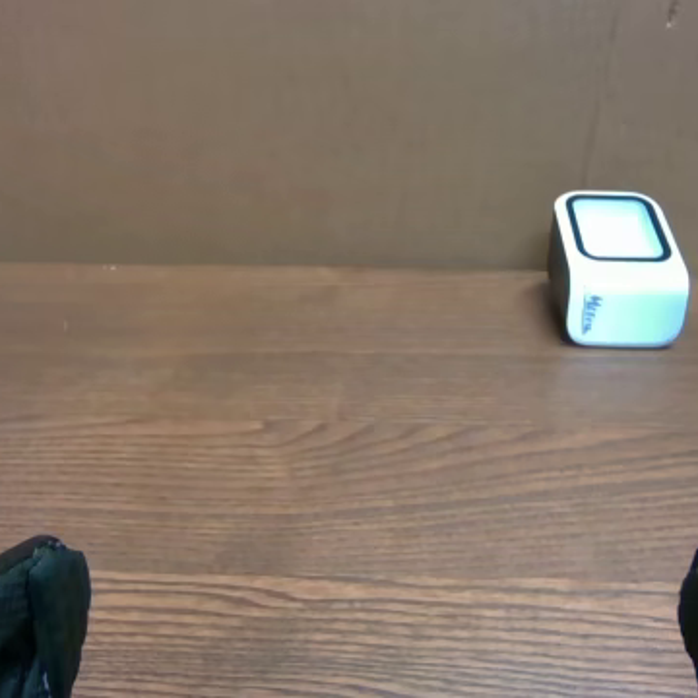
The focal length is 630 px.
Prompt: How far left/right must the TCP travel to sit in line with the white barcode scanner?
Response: Right 181 millimetres

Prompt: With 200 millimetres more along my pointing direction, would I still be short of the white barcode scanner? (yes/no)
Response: Yes

